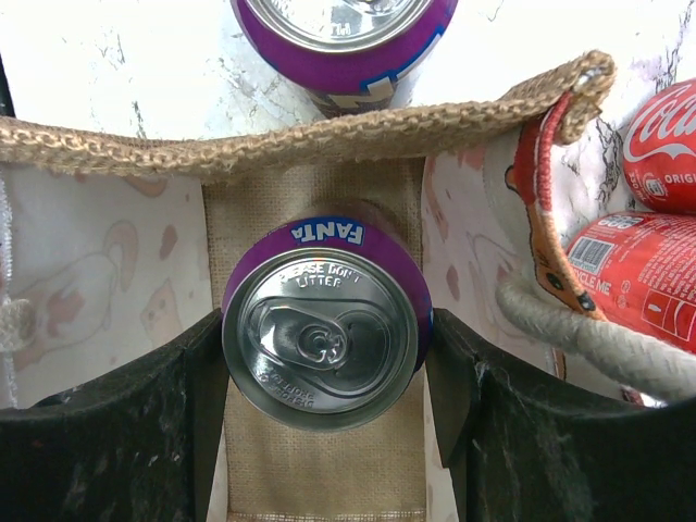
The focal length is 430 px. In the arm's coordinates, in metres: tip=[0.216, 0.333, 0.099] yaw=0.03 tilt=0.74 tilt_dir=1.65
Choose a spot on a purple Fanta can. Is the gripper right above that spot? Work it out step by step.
Purple Fanta can: pixel (321, 333)
Where the gripper would land: (330, 315)
Offset right in the image ≈ 0.000 m
Offset up in the image ≈ 0.004 m
Image right, in the arm's axes = (cos(yaw), sin(yaw)) = (cos(0.03), sin(0.03)) = (1.000, 0.030)
Image up, in the arm's axes = (-sin(yaw), cos(yaw)) = (-0.030, 1.000)
Move = offset right * image right + offset up * image up = 0.000 * (1.000, 0.030) + 0.004 * (-0.030, 1.000) = (0.000, 0.004) m
Goal = tip + move = (0.216, 0.333) + (0.000, 0.004) = (0.216, 0.337) m
Distance to move = sqrt(0.000^2 + 0.004^2) = 0.004 m
Lined up (within 0.02 m)? 0.004 < 0.02, so yes
